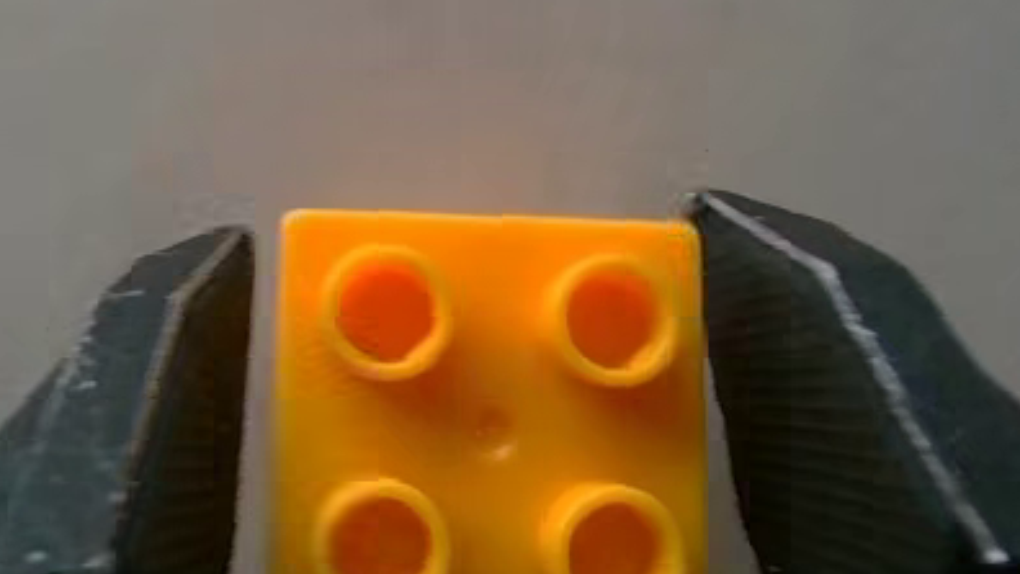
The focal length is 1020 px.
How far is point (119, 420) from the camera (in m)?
0.067
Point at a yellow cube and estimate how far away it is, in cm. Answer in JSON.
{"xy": [488, 433], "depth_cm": 8.5}
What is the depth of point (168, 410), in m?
0.070
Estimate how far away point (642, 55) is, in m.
0.118
